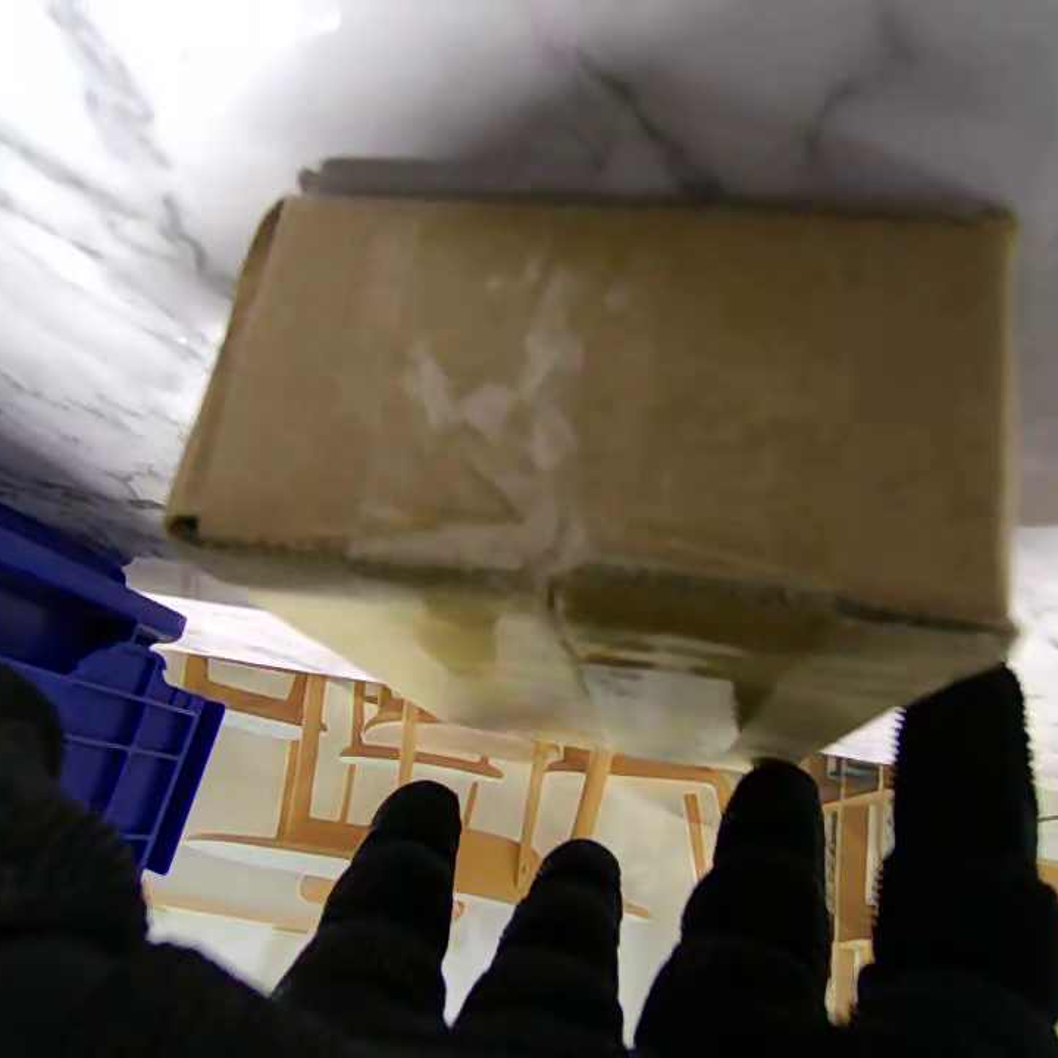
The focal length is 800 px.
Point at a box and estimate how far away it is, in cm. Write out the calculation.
Pixel: (598, 465)
Edges: (179, 469), (1012, 493)
Span in the image = sqrt((1012 - 179)^2 + (493 - 469)^2) = 833 px
Actual span ≈ 6.9 cm
Distance = focal length * actual span / span in the image = 800 * 6.9 / 833 = 6.6 cm
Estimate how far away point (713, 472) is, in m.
0.06
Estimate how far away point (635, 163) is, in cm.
7.6
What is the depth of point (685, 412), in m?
0.07
